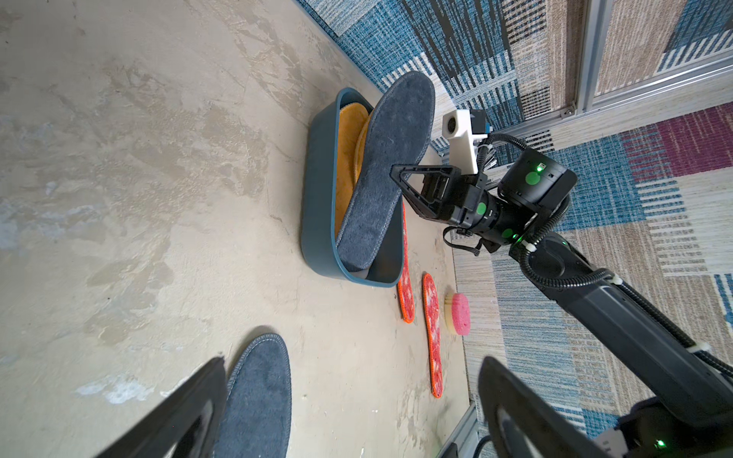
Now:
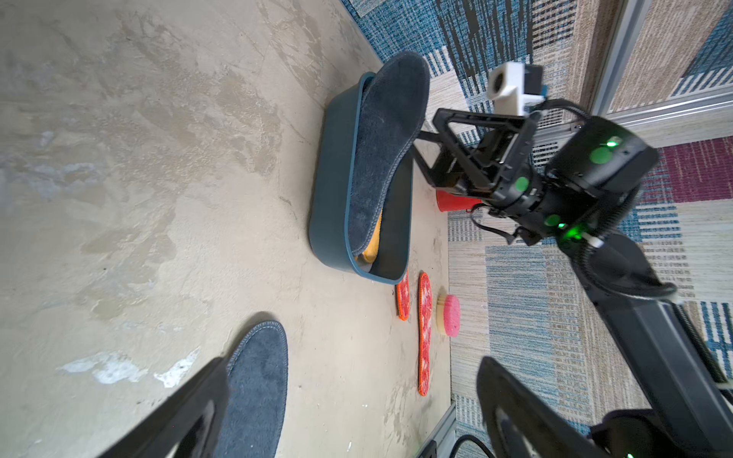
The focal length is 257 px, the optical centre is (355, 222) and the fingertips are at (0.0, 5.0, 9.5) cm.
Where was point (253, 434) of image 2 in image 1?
[260, 444]
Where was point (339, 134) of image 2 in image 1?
[322, 150]
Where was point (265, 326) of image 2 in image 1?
[265, 339]
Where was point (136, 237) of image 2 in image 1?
[135, 266]
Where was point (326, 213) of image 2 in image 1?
[315, 226]
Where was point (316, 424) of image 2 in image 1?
[324, 432]
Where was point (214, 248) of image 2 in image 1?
[209, 269]
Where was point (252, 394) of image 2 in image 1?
[257, 405]
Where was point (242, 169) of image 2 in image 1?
[231, 193]
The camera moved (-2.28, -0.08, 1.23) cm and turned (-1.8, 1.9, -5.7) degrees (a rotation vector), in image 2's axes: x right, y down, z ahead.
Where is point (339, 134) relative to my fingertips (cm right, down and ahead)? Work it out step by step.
Same point in image 1: (322, 150)
Lens distortion: small
Without the rotation = (322, 150) rotated by (1.8, -1.9, 5.7) degrees = (321, 137)
Disparity in x = 321 - 339 = -18 px
Pixels from centre = 321 - 355 = -34 px
Depth = (focal length * move right - pixels from centre * move ahead) / disparity = (257 * (-2.28) - (-34) * 1.23) / (-18) = (-585.96 - (-41.82)) / (-18) = -544.14 / (-18) = 30.2 cm
Right of the camera ≈ -1.8 cm
Down from the camera ≈ -9.7 cm
From the fingertips = (right, down, depth) - fingertips = (-1.8, -9.7, 30.2) - (0.0, 5.0, 9.5) = (-1.8, -14.7, 20.7) cm
Between the fingers? no
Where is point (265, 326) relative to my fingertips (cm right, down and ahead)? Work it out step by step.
Same point in image 1: (265, 339)
Lens distortion: small
Without the rotation = (265, 339) rotated by (1.8, -1.9, 5.7) degrees = (246, 321)
Disparity in x = 246 - 265 = -19 px
Pixels from centre = 246 - 355 = -109 px
Depth = (focal length * move right - pixels from centre * move ahead) / disparity = (257 * (-2.28) - (-109) * 1.23) / (-19) = (-585.96 - (-134.07)) / (-19) = -451.89 / (-19) = 23.8 cm
Right of the camera ≈ -8.2 cm
Down from the camera ≈ 9.0 cm
From the fingertips = (right, down, depth) - fingertips = (-8.2, 9.0, 23.8) - (0.0, 5.0, 9.5) = (-8.2, 4.0, 14.3) cm
Between the fingers? no
